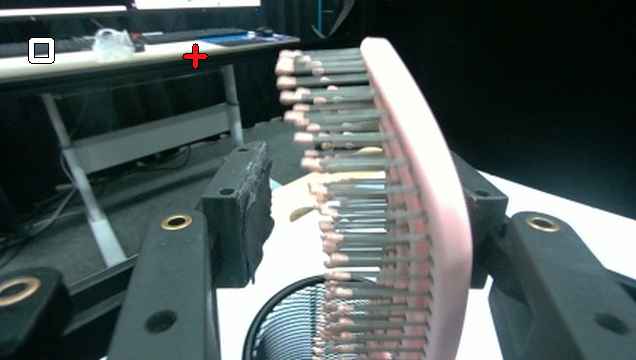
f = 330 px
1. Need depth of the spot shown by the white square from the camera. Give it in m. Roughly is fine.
1.0 meters.
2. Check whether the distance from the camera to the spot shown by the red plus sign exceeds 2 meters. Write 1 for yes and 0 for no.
0
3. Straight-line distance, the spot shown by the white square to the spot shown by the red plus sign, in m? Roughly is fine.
0.5 meters.
